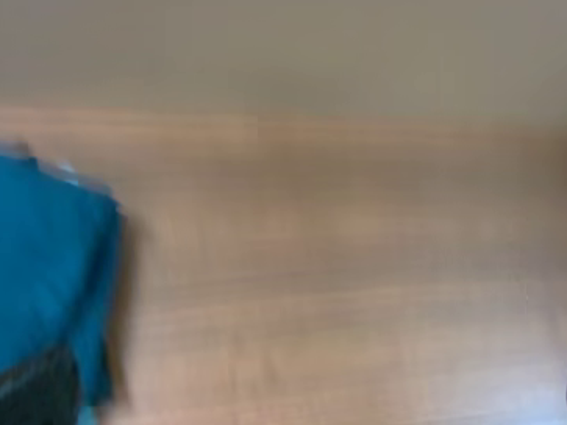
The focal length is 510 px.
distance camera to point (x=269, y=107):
63.7 centimetres
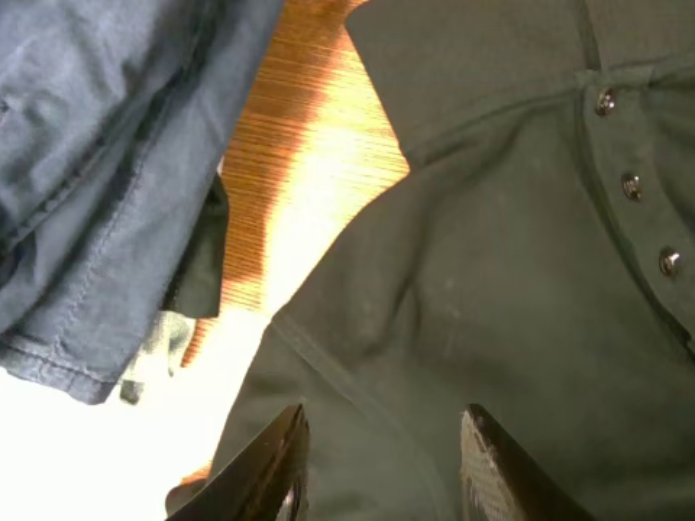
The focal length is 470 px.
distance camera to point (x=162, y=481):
23.8 centimetres
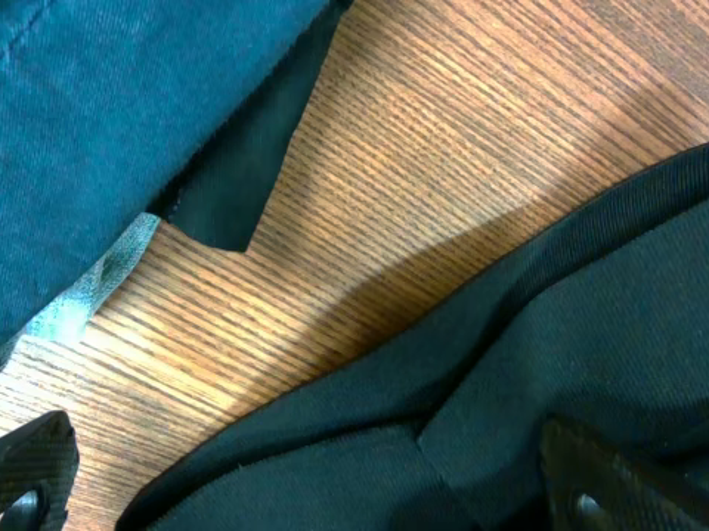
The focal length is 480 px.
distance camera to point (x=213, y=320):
12.2 centimetres
